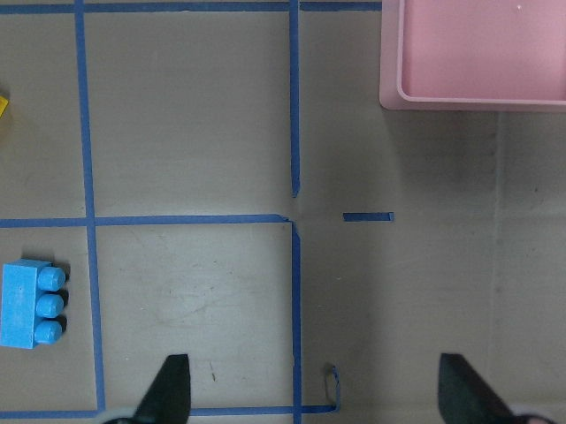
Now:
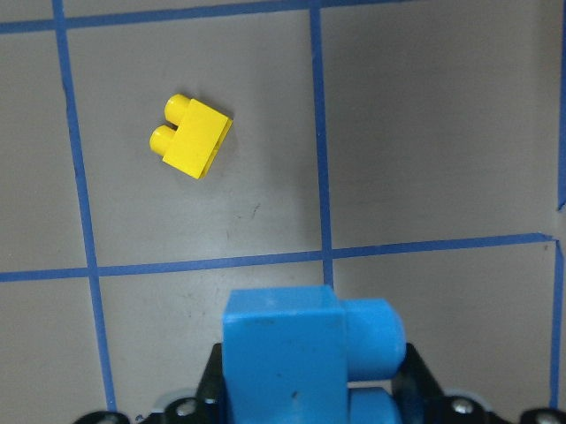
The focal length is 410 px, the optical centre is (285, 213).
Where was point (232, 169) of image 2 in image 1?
[8, 141]
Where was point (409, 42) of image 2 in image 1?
[161, 44]
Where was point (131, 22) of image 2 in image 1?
out of view
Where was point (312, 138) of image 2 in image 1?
[78, 119]
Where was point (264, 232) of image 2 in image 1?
[36, 199]
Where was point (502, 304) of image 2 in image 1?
[247, 276]
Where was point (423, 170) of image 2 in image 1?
[174, 153]
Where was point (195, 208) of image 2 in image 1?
out of view
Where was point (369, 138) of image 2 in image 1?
[127, 122]
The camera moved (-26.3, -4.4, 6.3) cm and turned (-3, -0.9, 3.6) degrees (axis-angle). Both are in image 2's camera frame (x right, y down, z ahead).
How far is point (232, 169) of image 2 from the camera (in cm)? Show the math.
In image 1: (8, 141)
Lens distortion: small
Corrected for the turn = (8, 141) rotated by (3, 0.9, -3.6) degrees = (10, 137)
Shift in x = 10 - 232 = -222 px
Pixels from centre = 10 - 285 = -275 px
Depth = (focal length * move right - pixels from centre * move ahead) / shift = (410 * (-26.3) - (-275) * 6.3) / (-222) = (-10783 - (-1732.5)) / (-222) = -9050.5 / (-222) = 40.8 cm
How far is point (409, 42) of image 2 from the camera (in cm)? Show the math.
In image 1: (161, 44)
Lens distortion: small
Corrected for the turn = (161, 44) rotated by (3, 0.9, -3.6) degrees = (154, 27)
Shift in x = 154 - 409 = -255 px
Pixels from centre = 154 - 285 = -131 px
Depth = (focal length * move right - pixels from centre * move ahead) / shift = (410 * (-26.3) - (-131) * 6.3) / (-255) = (-10783 - (-825.3)) / (-255) = -9957.7 / (-255) = 39.0 cm
